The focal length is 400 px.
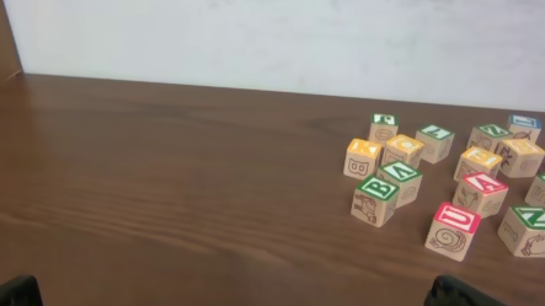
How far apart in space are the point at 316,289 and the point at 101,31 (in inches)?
20.89

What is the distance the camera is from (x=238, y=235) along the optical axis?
347 millimetres

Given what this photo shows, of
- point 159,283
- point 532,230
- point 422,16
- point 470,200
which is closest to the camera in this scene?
point 159,283

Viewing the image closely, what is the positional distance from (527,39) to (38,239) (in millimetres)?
617

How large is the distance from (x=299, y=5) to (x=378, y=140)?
223 mm

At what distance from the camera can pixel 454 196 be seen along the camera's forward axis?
0.413m

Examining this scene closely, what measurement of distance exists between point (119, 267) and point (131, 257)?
0.013m

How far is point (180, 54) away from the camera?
62.0 centimetres

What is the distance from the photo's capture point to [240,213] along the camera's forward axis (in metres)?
0.374

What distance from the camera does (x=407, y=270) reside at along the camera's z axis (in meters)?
0.325

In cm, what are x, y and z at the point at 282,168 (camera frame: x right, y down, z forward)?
(0.9, 1.8, 44.1)

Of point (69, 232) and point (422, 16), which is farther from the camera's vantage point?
point (422, 16)

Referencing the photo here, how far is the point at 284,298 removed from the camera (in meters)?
0.294

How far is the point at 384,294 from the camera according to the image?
0.994ft

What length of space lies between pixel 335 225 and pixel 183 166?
176mm

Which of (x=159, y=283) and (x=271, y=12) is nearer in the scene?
(x=159, y=283)

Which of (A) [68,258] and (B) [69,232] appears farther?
(B) [69,232]

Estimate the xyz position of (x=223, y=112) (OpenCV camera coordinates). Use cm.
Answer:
(-7.0, -5.7, 55.6)

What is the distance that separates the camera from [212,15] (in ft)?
1.915

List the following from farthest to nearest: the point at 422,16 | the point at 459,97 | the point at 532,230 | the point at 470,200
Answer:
the point at 459,97, the point at 422,16, the point at 470,200, the point at 532,230

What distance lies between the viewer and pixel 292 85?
0.624 meters

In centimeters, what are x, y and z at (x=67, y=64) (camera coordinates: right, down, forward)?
(-35.4, -15.3, 65.5)

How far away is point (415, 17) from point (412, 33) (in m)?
0.021
